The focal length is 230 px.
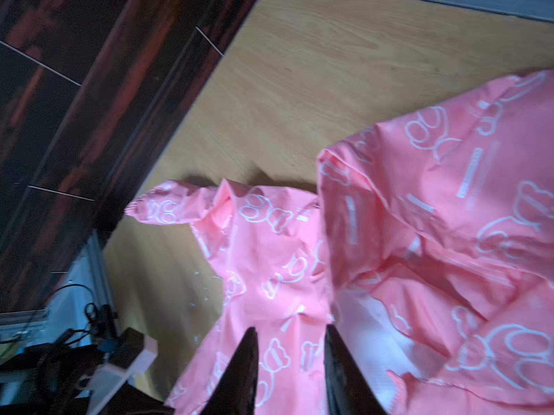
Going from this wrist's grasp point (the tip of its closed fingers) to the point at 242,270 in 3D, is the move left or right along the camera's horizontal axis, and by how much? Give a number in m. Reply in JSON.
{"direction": "left", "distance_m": 0.046}

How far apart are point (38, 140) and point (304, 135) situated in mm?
520

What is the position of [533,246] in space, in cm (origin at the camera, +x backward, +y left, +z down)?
(-17.0, -19.2, 2.7)

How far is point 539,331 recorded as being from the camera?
157 millimetres

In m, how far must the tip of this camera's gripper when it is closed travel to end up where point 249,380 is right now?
0.023

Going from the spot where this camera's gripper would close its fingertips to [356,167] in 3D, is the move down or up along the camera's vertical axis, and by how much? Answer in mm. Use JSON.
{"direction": "up", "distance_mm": 86}

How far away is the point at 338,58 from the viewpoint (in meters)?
0.330

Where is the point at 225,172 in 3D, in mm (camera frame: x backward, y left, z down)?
(-404, 88, -56)

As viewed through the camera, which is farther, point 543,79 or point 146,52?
point 146,52

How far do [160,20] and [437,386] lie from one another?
646 millimetres

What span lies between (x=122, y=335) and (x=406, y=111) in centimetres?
43.1

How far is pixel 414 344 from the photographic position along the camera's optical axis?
203 mm

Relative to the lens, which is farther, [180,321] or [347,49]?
[180,321]

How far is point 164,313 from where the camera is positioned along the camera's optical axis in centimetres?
41.3

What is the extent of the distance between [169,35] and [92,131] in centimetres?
24.7

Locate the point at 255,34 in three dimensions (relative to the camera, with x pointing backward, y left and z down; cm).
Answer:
(-44.5, 4.2, -31.0)

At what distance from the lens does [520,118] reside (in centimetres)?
18.5

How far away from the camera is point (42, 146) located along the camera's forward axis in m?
0.469

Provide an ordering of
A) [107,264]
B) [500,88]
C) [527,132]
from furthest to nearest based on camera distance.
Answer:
1. [107,264]
2. [500,88]
3. [527,132]

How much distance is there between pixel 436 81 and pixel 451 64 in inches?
0.83

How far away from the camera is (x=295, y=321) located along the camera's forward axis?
0.267 meters

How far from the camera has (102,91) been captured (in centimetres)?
46.7

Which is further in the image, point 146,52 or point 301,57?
point 146,52

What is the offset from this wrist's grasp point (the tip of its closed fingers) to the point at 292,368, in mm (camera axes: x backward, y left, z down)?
(-166, -15, 119)

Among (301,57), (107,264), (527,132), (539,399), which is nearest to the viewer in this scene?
(539,399)

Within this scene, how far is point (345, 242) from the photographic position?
21.2 cm

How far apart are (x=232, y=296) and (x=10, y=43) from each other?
0.505 m
